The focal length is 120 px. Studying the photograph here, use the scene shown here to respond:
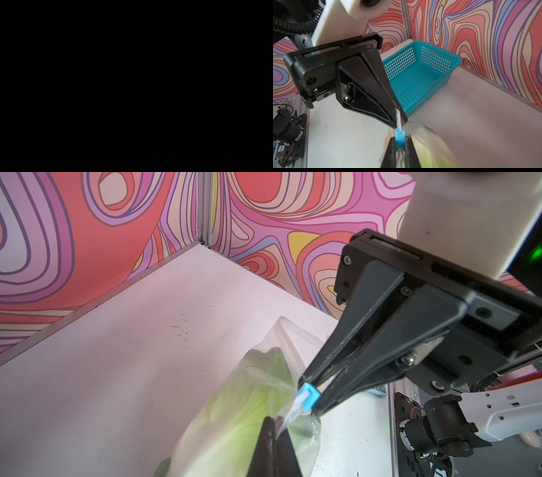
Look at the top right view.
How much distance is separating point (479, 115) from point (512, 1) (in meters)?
0.34

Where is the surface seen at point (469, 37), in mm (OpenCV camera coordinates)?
(263, -186, 499)

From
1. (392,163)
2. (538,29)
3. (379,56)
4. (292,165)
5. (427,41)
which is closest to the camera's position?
(392,163)

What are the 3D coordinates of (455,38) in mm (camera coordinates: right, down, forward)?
(229, -207, 559)

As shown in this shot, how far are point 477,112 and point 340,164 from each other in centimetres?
48.0

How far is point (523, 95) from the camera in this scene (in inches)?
17.27

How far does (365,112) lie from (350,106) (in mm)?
18

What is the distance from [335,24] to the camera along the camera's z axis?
0.09 metres

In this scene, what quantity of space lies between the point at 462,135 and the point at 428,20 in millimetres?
559

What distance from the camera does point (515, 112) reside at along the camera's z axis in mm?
398

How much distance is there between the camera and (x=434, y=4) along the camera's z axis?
22.28 inches

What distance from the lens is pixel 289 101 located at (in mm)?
615

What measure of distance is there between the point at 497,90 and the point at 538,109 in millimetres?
112

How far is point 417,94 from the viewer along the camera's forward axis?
50.0 centimetres

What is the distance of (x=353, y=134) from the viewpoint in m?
0.44

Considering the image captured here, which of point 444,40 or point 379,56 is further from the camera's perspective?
point 444,40

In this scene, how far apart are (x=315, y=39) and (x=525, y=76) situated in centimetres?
56.5

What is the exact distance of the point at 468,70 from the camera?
0.56m

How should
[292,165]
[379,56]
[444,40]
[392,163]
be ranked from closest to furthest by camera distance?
1. [392,163]
2. [379,56]
3. [292,165]
4. [444,40]

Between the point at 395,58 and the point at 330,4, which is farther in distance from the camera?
the point at 395,58

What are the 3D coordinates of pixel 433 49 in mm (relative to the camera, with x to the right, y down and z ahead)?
(116, -148, 524)

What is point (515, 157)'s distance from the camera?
32.7cm

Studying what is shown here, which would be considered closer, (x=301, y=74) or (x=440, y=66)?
(x=301, y=74)
